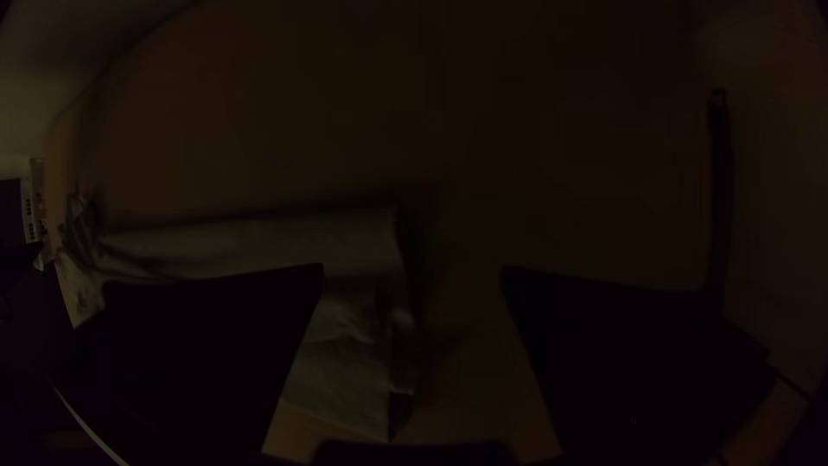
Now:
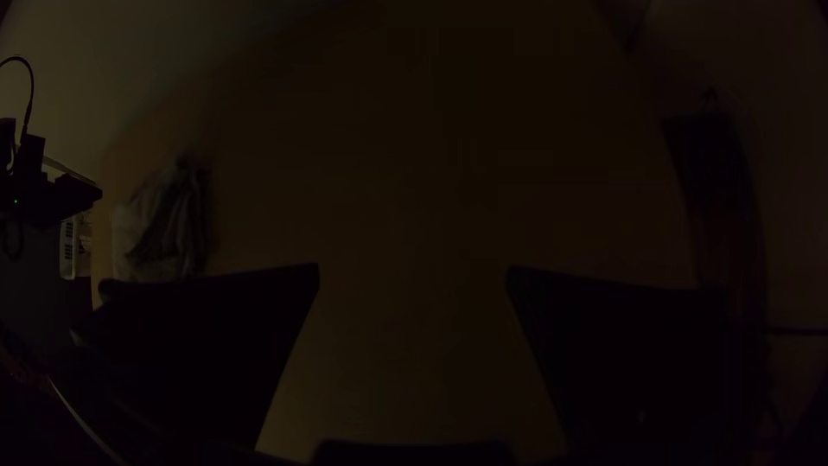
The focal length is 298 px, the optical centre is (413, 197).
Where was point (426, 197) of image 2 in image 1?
[459, 312]
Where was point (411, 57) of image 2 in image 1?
[451, 76]
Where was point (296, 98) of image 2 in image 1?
[254, 119]
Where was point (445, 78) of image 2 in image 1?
[504, 131]
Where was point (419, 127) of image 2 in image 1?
[458, 215]
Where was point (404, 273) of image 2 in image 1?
[426, 381]
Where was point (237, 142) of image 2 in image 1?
[179, 177]
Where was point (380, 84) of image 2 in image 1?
[397, 121]
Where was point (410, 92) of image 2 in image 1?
[446, 149]
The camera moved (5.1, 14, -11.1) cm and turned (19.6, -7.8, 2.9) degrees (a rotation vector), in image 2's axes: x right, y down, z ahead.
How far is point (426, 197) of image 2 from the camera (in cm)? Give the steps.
Same point in image 1: (459, 312)
Lens distortion: too large to triangulate
Estimated depth ≈ 26.3 cm
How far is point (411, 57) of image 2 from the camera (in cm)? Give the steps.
Same point in image 1: (451, 76)
Lens distortion: too large to triangulate
Estimated depth ≈ 30.7 cm
